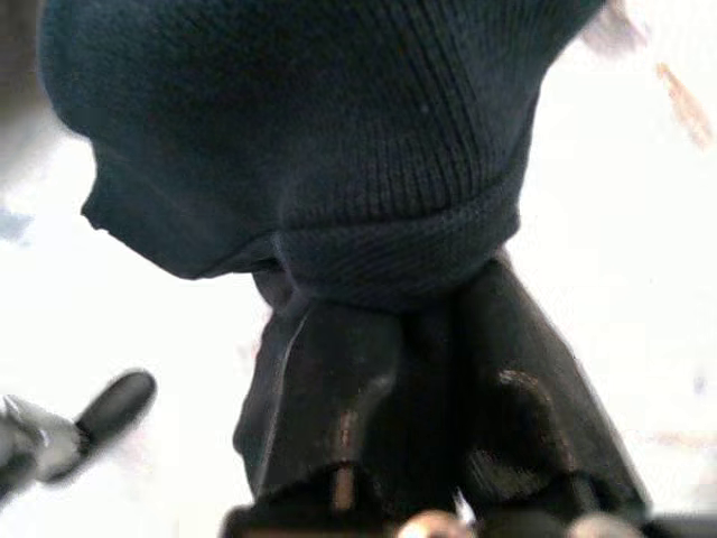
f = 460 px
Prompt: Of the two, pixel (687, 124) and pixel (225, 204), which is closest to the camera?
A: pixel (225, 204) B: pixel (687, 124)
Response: A

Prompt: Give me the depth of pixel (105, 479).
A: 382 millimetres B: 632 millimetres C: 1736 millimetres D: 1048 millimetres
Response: B

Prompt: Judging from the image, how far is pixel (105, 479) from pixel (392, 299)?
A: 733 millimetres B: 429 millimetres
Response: A

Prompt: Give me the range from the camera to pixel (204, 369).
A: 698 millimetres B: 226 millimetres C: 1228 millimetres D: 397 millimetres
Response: A

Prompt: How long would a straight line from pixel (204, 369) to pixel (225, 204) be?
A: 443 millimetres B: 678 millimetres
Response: B

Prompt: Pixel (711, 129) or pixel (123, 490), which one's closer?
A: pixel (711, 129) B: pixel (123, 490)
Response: B

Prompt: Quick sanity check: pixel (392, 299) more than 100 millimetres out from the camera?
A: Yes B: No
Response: B

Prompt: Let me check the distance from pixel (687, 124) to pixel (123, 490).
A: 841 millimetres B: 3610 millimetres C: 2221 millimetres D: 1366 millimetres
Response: D

